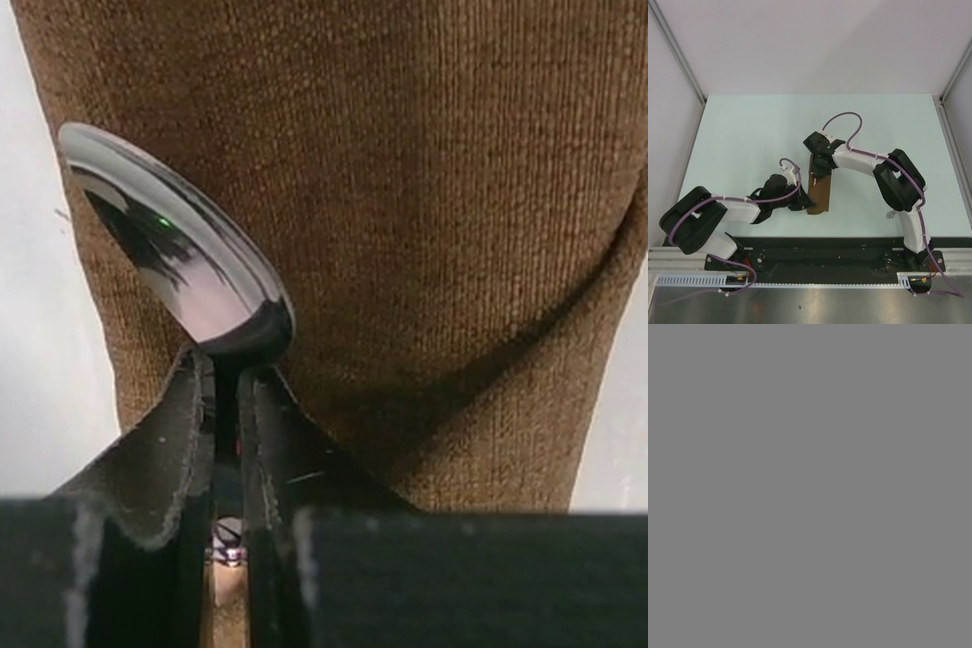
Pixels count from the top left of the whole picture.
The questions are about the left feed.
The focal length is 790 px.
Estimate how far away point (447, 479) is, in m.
0.139
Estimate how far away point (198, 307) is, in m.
0.130
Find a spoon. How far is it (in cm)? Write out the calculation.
Pixel: (172, 260)
Endpoints: (91, 126), (276, 359)
Apparent size = √((276 - 91)² + (359 - 126)²) = 298 px
Physical size ≈ 4.8 cm
Distance from the camera = focal length · physical size / apparent size = 790 · 4.8 / 298 = 12.7 cm
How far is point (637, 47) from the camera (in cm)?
10.3
